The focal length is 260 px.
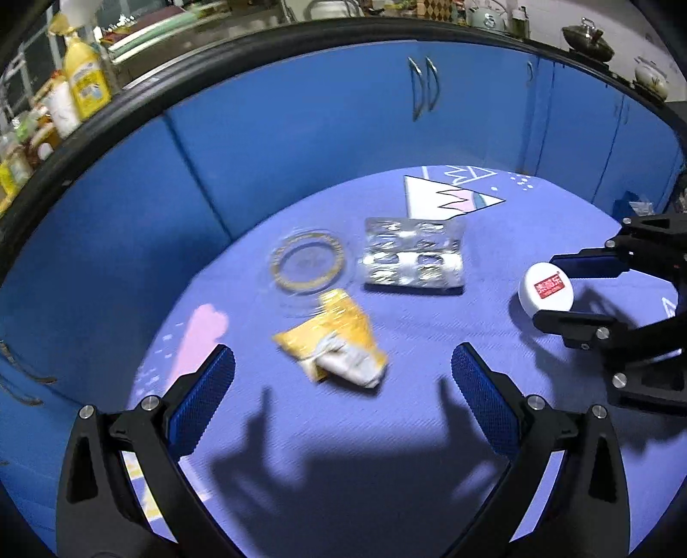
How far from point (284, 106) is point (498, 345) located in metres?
0.297

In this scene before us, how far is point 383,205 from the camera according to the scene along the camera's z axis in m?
0.242

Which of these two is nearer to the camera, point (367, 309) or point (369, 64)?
point (367, 309)

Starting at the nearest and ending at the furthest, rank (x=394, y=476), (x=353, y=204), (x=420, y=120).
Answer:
(x=394, y=476)
(x=353, y=204)
(x=420, y=120)

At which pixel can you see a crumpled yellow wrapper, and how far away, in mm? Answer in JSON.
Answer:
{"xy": [333, 344], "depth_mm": 118}

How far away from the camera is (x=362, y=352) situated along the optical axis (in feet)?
0.396

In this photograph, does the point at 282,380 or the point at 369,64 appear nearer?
the point at 282,380

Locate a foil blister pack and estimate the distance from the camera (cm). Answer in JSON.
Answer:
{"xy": [413, 264], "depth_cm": 18.9}

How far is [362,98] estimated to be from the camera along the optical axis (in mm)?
295

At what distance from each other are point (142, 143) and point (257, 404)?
239 mm

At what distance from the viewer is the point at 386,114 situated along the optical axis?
0.339m

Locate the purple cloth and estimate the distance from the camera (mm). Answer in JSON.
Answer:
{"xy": [387, 451], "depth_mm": 119}

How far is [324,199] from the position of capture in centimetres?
26.0

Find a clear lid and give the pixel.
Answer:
[309,264]

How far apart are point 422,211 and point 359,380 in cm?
16.9

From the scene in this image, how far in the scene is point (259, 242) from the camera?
233 mm

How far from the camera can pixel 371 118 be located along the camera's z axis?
32.6cm

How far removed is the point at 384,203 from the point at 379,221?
0.221 feet

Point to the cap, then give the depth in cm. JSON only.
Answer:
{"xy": [546, 288], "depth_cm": 12.5}

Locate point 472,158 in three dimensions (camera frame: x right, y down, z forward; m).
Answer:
(0.357, -0.325, 0.617)

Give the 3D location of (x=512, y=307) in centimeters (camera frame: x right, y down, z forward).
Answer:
(12.0, 2.2, 15.8)

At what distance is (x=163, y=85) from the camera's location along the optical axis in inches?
5.81
